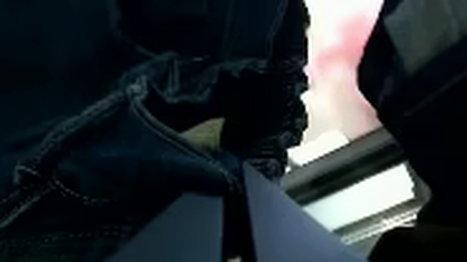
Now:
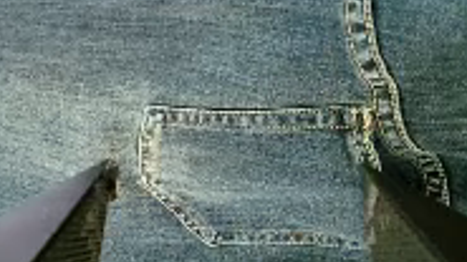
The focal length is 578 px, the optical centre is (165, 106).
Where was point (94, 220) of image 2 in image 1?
on the gripper
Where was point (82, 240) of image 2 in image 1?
on the gripper
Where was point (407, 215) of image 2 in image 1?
on the gripper
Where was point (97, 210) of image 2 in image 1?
on the gripper
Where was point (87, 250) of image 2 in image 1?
on the gripper
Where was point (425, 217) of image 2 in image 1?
on the gripper
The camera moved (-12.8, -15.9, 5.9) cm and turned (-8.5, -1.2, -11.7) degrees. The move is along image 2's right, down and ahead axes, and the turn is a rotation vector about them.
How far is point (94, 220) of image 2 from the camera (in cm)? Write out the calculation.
Match in image 1: it moves with the camera, so can't triangulate
Depth by eye ≈ 15.3 cm
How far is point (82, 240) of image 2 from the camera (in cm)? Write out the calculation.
Match in image 1: it moves with the camera, so can't triangulate
Depth by eye ≈ 14.4 cm
